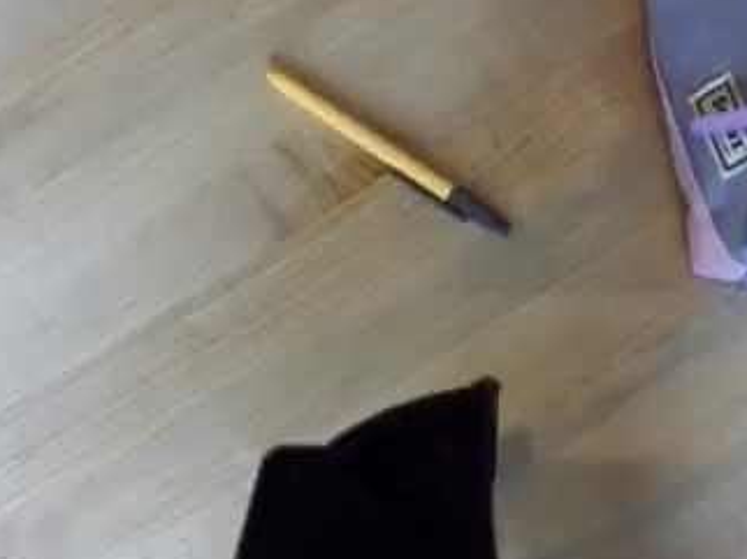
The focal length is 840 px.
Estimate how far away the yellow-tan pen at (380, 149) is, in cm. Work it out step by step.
True size ≈ 14.4 cm
Edges: (267, 74), (505, 233)
Size in the image = sqrt((505 - 267)^2 + (233 - 74)^2) = 286 px
Distance from the camera = focal length * true size / size in the image = 840 * 14.4 / 286 = 42.3 cm
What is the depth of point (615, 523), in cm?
38.7
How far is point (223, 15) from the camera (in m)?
0.438
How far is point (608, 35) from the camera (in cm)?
42.6
